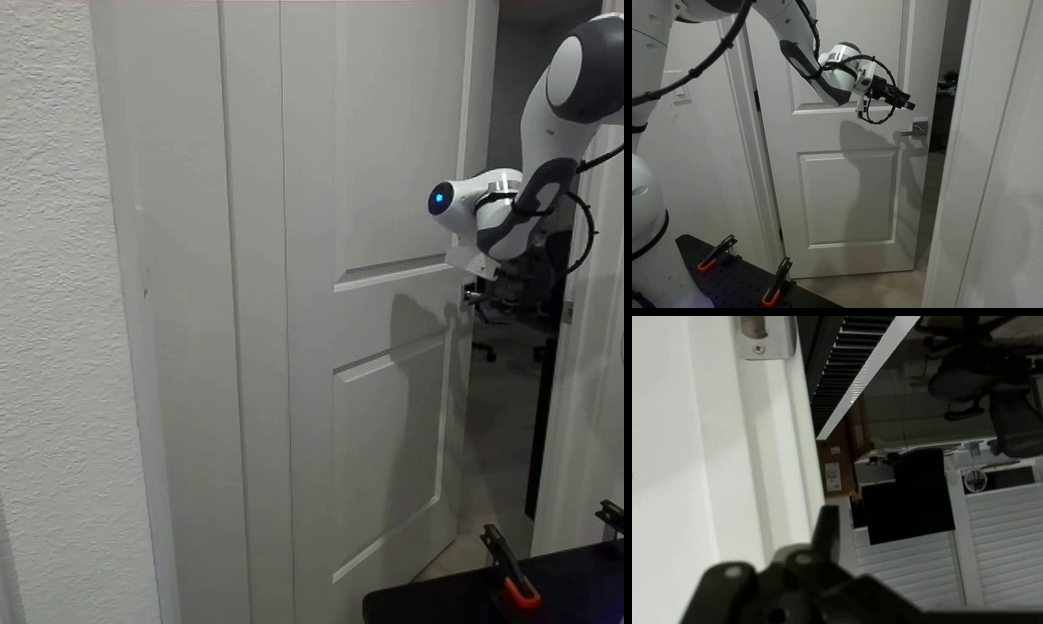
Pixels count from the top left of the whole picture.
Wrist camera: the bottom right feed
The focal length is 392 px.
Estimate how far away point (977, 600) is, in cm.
361.0
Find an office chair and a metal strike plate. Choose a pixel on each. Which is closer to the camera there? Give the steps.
Office chair: at (1019, 427), depth ≈ 246.5 cm
Metal strike plate: at (777, 323), depth ≈ 28.2 cm
Comparison: 28.2 < 246.5
Answer: metal strike plate
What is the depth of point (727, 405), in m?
0.260
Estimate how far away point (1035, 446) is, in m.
2.482
